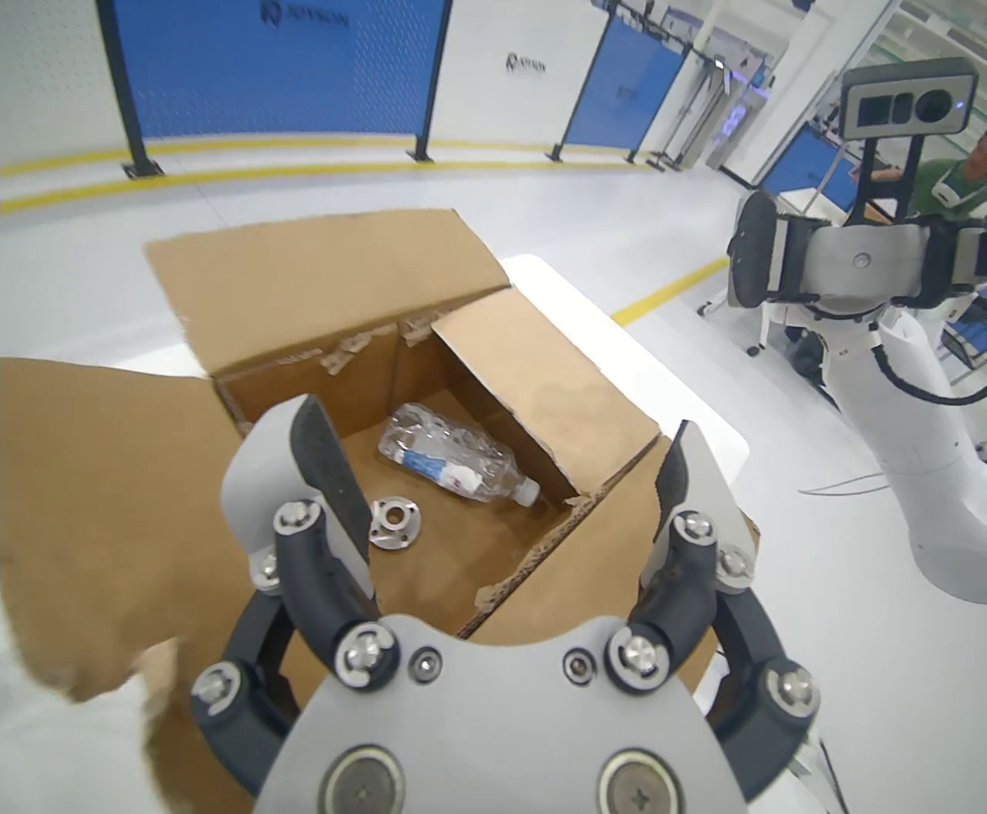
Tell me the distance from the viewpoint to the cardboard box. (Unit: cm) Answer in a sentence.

The distance between the lens and the cardboard box is 32.1 cm.

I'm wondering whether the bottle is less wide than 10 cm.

Yes.

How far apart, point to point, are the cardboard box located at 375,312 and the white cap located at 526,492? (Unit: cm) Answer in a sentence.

Going straight from the cardboard box located at 375,312 to the white cap located at 526,492 covers 24.0 cm.

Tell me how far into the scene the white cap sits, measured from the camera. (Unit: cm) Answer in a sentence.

Looking through the camera, the white cap is about 40.4 cm away.

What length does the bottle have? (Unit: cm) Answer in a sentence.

In real life, the bottle is about 18.2 cm long.

